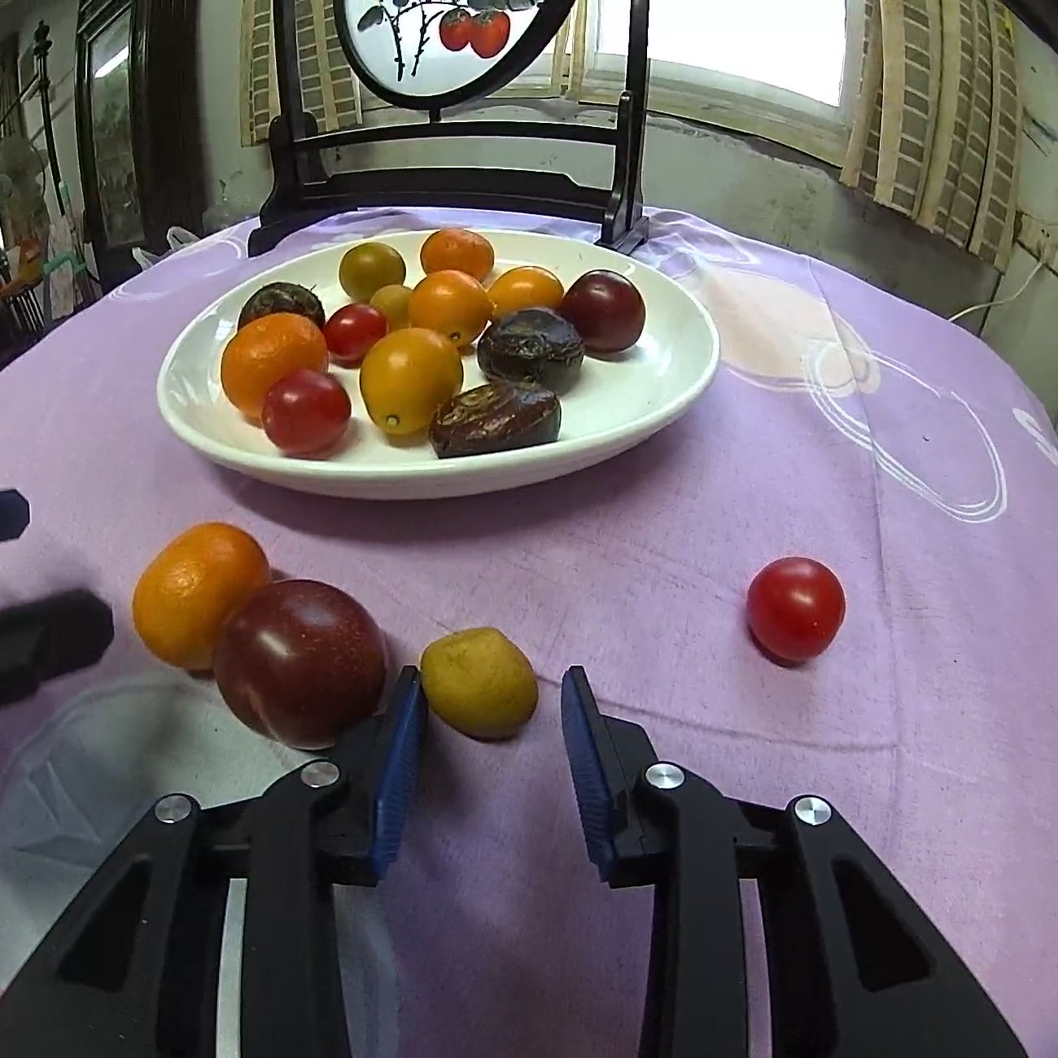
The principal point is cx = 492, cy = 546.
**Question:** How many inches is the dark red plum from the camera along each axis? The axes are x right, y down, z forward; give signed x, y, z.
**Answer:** (-1.6, 0.8, 3.7)

